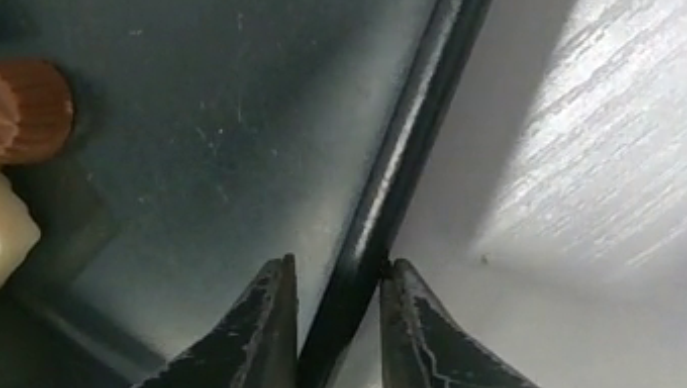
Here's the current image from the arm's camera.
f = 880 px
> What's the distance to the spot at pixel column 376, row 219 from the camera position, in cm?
14.1
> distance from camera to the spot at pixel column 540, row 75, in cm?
14.6
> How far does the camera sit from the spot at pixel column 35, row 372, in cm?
19.1
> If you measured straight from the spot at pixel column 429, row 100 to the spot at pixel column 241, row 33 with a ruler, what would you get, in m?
0.050
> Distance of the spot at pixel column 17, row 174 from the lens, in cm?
20.2
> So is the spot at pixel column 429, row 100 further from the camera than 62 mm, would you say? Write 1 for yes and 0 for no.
1
